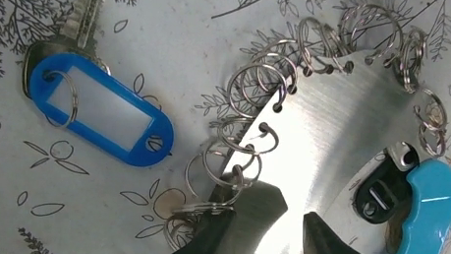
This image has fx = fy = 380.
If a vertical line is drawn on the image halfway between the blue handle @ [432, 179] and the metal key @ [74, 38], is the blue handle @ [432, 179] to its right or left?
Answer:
right
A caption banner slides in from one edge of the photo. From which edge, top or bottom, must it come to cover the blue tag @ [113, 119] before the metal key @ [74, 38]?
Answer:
bottom
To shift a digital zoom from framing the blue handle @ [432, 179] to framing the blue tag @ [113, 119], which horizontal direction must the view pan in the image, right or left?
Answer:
left
